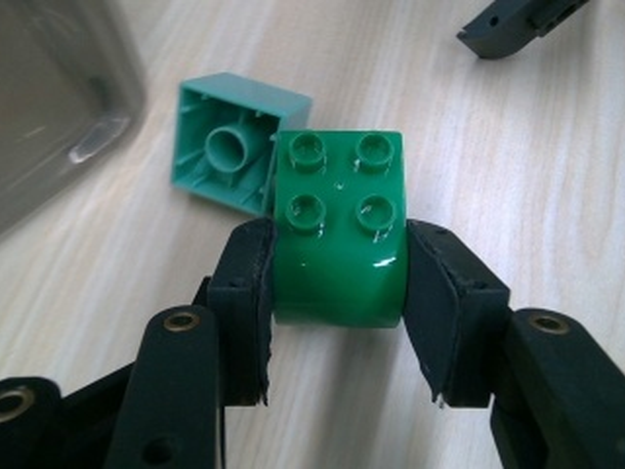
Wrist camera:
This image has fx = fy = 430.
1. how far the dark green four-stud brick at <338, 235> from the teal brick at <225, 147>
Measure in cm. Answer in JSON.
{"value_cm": 5.2}
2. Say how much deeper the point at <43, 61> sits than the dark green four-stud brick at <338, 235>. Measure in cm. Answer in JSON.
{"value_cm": 6.6}
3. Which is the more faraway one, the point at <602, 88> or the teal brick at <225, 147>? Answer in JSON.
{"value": "point at <602, 88>"}
